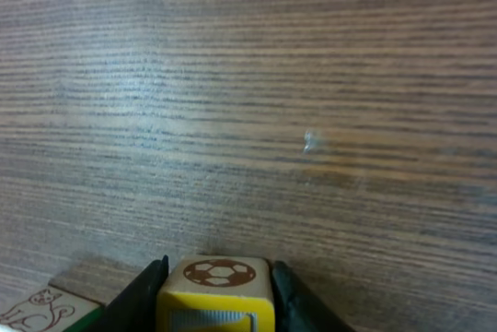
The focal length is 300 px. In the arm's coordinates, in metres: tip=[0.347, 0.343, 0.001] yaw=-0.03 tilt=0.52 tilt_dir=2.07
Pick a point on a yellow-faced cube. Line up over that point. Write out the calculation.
Yellow-faced cube: pixel (214, 298)
Spot straight below the gripper: (218, 274)
Offset right in the picture ≈ 0.005 m
Offset up in the picture ≈ 0.001 m
Picture right, in the arm's axes = (cos(yaw), sin(yaw)) = (cos(-0.03), sin(-0.03)) = (1.000, -0.030)
Picture up, in the arm's axes = (-sin(yaw), cos(yaw)) = (0.030, 1.000)
Move = offset right * picture right + offset up * picture up = 0.005 * (1.000, -0.030) + 0.001 * (0.030, 1.000) = (0.005, 0.001) m
New position = tip + move = (0.347, 0.343) + (0.005, 0.001) = (0.352, 0.344) m
Length of the move = sqrt(0.005^2 + 0.001^2) = 0.005 m
Lined up already (within 0.02 m)? 0.005 < 0.02, so yes
